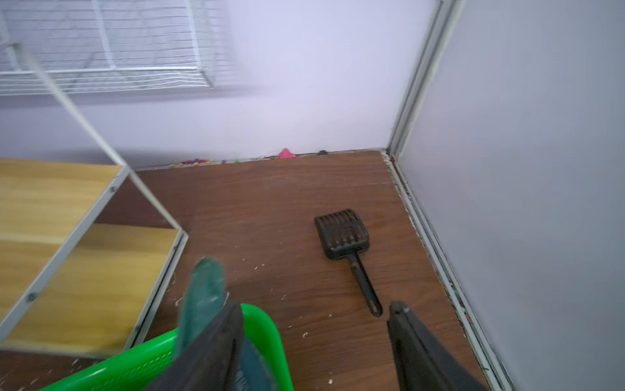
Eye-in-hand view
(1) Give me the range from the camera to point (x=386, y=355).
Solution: Point (x=386, y=355) sits 36.8 centimeters from the camera.
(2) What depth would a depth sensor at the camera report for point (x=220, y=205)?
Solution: Point (x=220, y=205) sits 52.7 centimeters from the camera.
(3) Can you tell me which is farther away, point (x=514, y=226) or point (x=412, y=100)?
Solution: In this photo, of point (x=514, y=226) and point (x=412, y=100), the more distant one is point (x=412, y=100).
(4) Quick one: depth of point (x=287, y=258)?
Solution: The distance from the camera to point (x=287, y=258) is 45.7 centimeters.
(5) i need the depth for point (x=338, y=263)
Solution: From the viewpoint of this photo, point (x=338, y=263) is 45.7 centimeters away.
